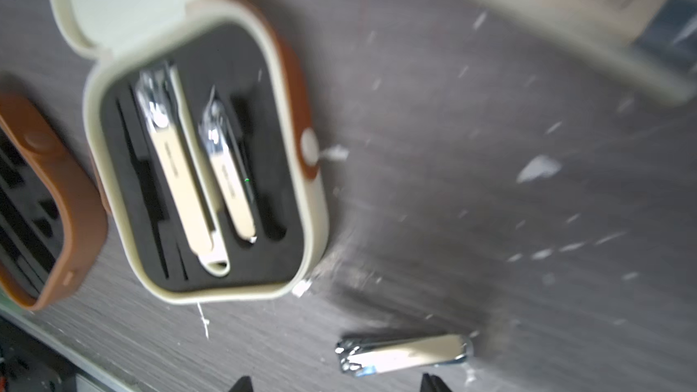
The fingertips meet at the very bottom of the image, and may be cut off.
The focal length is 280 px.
Tell me the sideways distance I'd have to cover to line up with the open cream case located at (202, 161). (Unit: mm)
Answer: left: 65
Report the distance the loose metal clipper located at (403, 360) lies ahead of the fingertips along the gripper's heading. (Unit: mm) Leave out the unit.
Answer: 24
Is the loose metal clipper located at (403, 360) on the left or right of the gripper as seen in the photo?
Answer: right
What vertical correction in the tool frame aligns the tool tip with the open cream case located at (202, 161), in mm?
Answer: up: 59
How far in front of the tool tip does the open cream case located at (202, 161) sit along the tool axis, ignoring sideways offset, in mm? Leave out the unit.
Answer: 57
